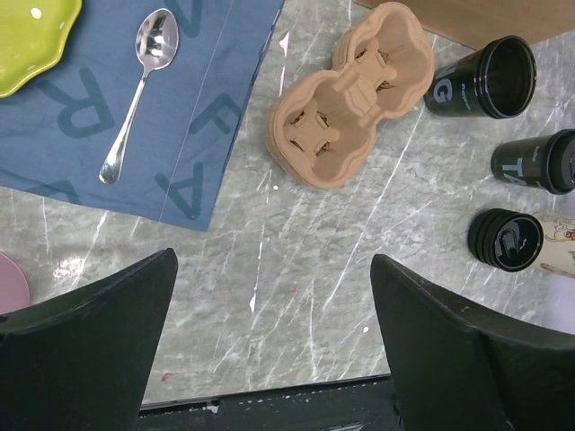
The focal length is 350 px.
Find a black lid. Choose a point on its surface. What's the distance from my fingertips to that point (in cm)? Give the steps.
Where the fingertips would meet: at (272, 259), depth ≈ 14.9 cm
Black lid: at (504, 238), depth ≈ 52.7 cm
Ahead = object depth - fingertip depth = 52.7 - 14.9 = 37.8 cm
Right of the fingertips ≈ 33.6 cm
Down from the fingertips ≈ 1.4 cm
Total distance = √(ahead² + right² + down²) = √(37.8² + 33.6² + 1.4²) = 50.6 cm
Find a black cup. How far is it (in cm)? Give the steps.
Position in the image: (486, 74)
Opposite edges: (467, 56), (499, 118)
Span in pixels = √((499 - 467)² + (118 - 56)²) = 70 px
True span ≈ 8.3 cm
Depth = focal length × true span / span in pixels = 350 × 8.3 / 70 = 41.5 cm
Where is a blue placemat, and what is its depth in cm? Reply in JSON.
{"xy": [60, 123], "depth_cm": 31.4}
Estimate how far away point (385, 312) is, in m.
0.127
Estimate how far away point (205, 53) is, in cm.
35.4
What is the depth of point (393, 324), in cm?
11.9
